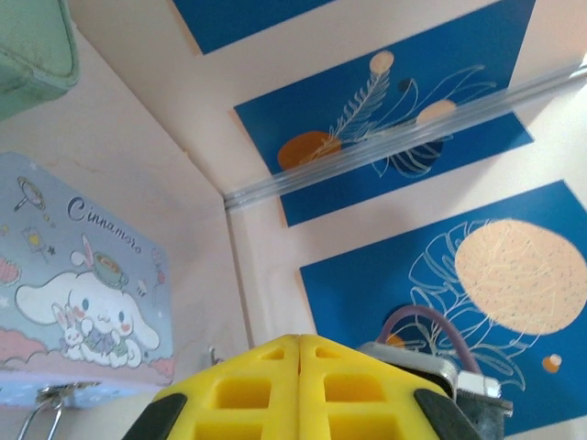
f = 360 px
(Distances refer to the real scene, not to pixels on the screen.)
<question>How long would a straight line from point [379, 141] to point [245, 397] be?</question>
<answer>89.5 centimeters</answer>
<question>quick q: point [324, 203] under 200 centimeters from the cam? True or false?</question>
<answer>true</answer>
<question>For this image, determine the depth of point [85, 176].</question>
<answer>39.6 centimeters</answer>
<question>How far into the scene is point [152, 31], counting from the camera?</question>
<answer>55.6 centimeters</answer>
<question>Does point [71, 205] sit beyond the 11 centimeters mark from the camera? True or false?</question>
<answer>true</answer>
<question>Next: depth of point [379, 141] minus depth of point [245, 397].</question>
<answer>83.5 centimeters</answer>
